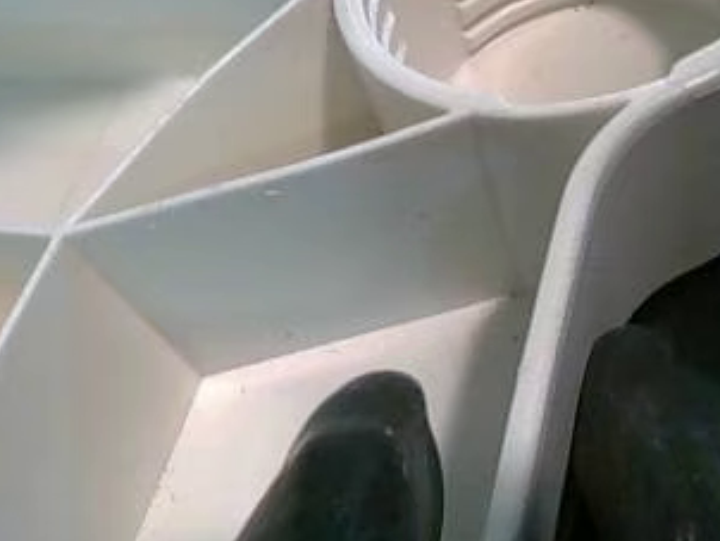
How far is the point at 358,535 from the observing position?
0.222 feet

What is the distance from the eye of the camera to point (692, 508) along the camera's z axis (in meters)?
0.07

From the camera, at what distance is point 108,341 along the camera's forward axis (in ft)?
0.45

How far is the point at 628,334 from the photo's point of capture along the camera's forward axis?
0.293ft

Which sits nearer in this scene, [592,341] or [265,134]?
[592,341]

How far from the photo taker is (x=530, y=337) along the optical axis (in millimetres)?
89

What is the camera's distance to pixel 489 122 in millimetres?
110

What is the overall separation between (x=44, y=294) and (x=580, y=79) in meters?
0.08

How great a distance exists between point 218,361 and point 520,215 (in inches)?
2.09

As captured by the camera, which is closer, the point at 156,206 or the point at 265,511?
the point at 265,511

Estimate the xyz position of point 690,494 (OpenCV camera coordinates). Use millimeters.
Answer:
(23, 16, 67)

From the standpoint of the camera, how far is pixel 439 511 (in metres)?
0.08

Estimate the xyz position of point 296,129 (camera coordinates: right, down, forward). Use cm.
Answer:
(-0.9, -2.1, 14.8)

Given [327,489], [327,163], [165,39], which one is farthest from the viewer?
[165,39]

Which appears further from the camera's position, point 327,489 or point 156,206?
point 156,206

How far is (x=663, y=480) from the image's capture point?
6.9 cm

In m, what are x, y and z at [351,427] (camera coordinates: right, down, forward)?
(-0.001, 0.013, 0.079)

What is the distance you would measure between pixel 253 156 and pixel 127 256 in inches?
1.02

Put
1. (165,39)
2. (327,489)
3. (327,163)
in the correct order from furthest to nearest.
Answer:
(165,39) > (327,163) > (327,489)

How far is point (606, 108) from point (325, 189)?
38 millimetres

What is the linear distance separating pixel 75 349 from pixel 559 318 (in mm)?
72

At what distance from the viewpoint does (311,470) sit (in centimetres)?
7.5
